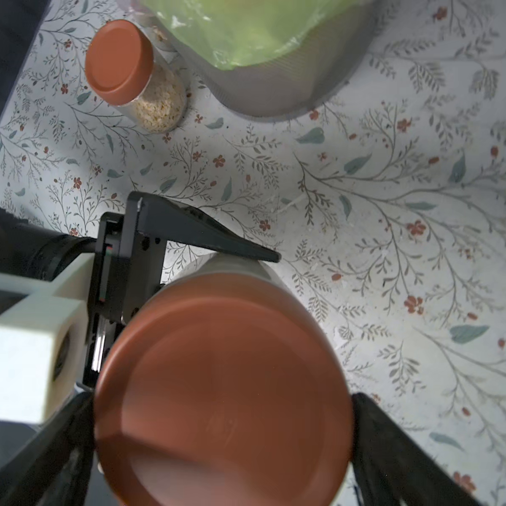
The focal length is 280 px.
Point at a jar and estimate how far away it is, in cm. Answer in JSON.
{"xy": [132, 78], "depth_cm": 31.0}
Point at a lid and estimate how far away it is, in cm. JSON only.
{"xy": [121, 49], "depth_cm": 31.5}
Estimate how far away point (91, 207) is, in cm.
46.6
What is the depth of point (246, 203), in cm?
37.3
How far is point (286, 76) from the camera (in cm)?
27.1
